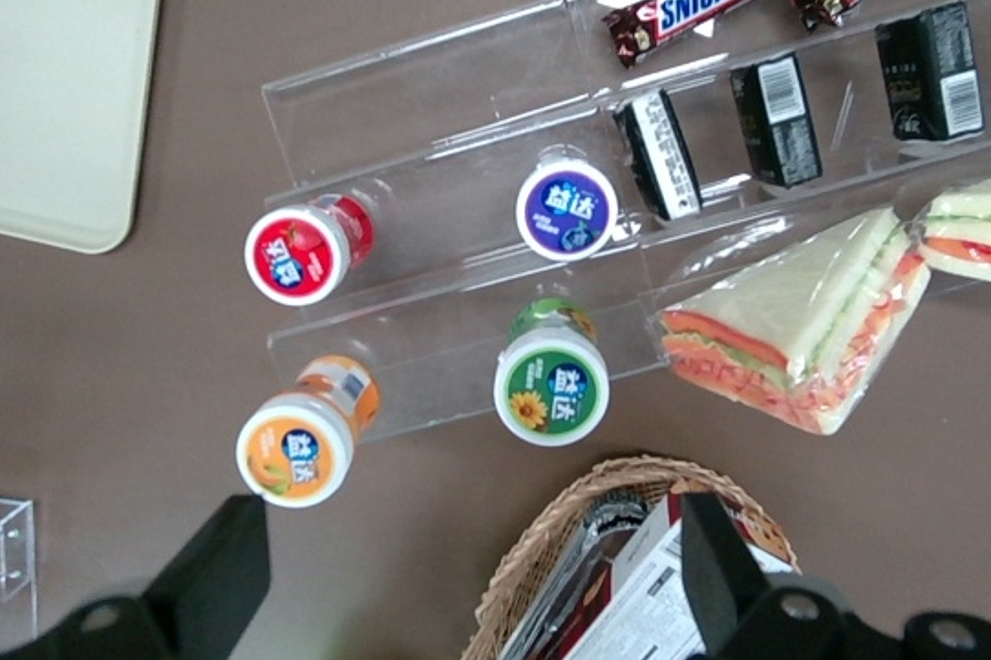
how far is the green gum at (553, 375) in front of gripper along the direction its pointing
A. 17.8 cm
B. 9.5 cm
A
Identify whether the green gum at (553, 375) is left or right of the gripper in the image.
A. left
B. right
B
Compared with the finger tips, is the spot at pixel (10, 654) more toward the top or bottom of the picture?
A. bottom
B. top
A
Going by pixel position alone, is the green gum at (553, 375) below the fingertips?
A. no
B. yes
A
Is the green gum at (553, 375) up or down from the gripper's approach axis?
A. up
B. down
B
